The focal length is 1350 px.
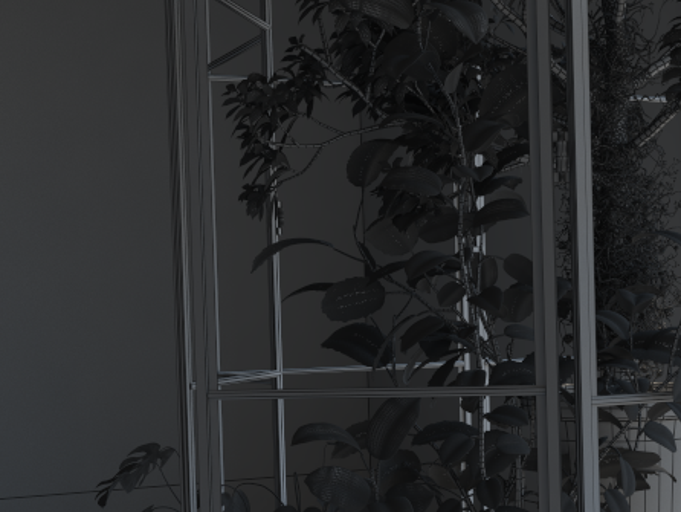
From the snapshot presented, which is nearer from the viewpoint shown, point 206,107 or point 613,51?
point 206,107

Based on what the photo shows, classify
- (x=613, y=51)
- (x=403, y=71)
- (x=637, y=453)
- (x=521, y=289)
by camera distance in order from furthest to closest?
(x=613, y=51), (x=521, y=289), (x=637, y=453), (x=403, y=71)

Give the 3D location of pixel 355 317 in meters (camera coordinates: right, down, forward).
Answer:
(0.04, 0.18, 3.98)

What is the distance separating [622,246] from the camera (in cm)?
404

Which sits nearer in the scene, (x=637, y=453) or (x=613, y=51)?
(x=637, y=453)

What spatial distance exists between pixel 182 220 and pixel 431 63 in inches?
36.4

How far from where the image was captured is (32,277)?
825 cm

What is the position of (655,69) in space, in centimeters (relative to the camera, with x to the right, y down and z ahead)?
(94, -55, 409)

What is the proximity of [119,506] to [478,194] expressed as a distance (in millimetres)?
5012

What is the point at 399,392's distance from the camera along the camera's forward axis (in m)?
2.97

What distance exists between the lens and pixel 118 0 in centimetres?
857

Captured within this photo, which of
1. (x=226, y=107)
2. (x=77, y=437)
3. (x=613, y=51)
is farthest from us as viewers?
(x=226, y=107)

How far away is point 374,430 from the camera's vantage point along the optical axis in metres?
3.02

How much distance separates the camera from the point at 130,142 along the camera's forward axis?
856 cm

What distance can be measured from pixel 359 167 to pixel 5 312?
185 inches

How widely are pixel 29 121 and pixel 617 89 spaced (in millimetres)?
5108

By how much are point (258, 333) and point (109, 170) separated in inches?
56.0

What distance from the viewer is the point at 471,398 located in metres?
3.02

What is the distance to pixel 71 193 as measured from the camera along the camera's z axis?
8.38 metres

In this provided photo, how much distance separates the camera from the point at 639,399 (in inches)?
116

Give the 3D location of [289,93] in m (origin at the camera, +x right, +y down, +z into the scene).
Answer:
(-0.14, -0.45, 3.80)

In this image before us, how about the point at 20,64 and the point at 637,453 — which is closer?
the point at 637,453

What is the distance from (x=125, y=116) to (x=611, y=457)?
5.48 metres
